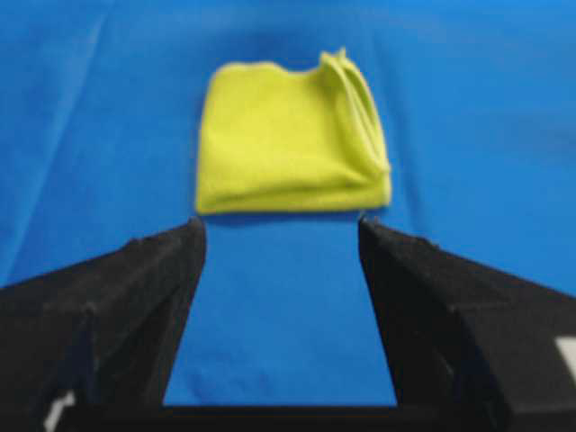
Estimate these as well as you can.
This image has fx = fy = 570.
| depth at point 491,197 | 41 cm |
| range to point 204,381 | 33 cm |
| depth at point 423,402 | 12 cm |
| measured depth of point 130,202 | 42 cm |
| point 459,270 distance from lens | 11 cm |
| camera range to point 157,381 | 13 cm |
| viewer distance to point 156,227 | 40 cm |
